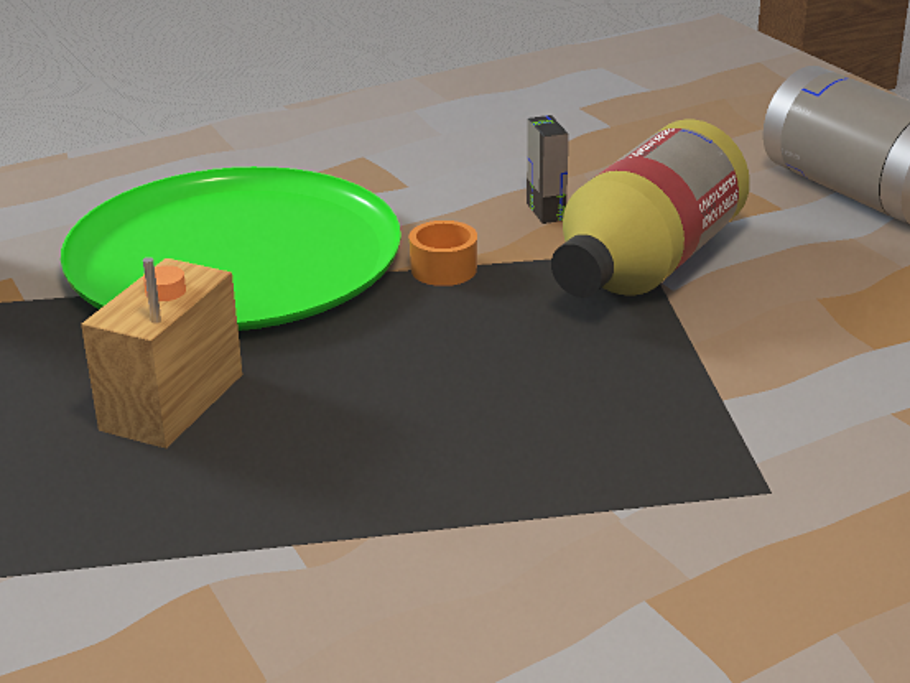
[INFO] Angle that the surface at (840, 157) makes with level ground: 85°
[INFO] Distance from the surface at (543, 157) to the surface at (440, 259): 10 cm
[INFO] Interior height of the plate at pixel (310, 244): 1 cm
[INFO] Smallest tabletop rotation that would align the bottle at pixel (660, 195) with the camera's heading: 35°
